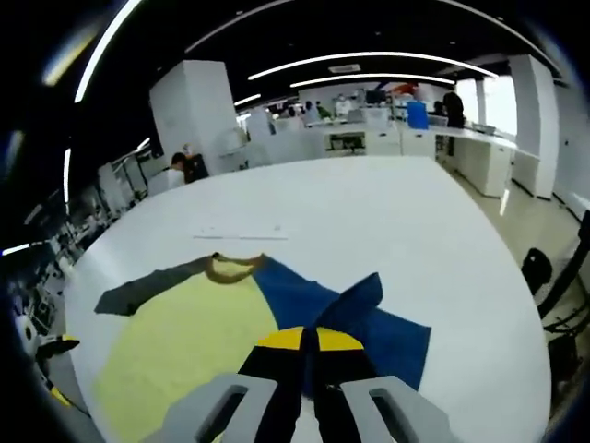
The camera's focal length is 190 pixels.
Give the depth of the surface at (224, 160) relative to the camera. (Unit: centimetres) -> Approximately 267 cm
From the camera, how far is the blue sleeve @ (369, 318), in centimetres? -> Approximately 19 cm
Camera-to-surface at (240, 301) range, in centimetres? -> Approximately 26 cm
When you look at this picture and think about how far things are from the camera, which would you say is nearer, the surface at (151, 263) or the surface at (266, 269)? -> The surface at (266, 269)
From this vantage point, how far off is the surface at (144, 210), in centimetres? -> Approximately 94 cm
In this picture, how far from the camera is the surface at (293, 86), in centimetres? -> Approximately 444 cm
